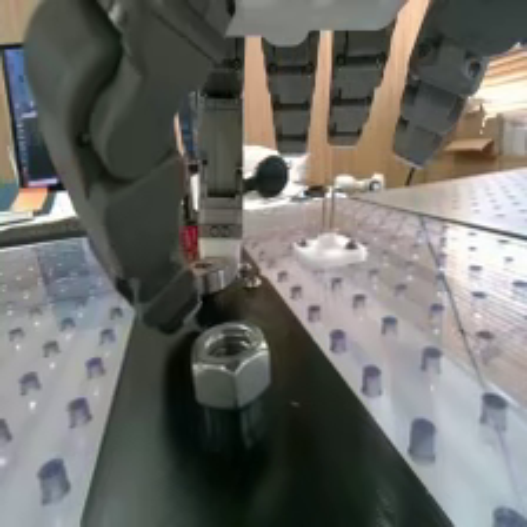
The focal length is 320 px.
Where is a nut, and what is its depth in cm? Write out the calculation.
Location: (231, 363)
Edges: (194, 365), (269, 365)
Size in the image = 269 − 194 = 75 px
Physical size ≈ 1.8 cm
Depth = focal length × physical size ÷ size in the image = 320 × 1.8 ÷ 75 = 7.7 cm
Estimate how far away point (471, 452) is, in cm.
7.9
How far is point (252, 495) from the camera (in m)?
0.068
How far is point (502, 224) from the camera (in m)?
0.255
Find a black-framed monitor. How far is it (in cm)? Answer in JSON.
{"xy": [36, 168], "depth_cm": 93.6}
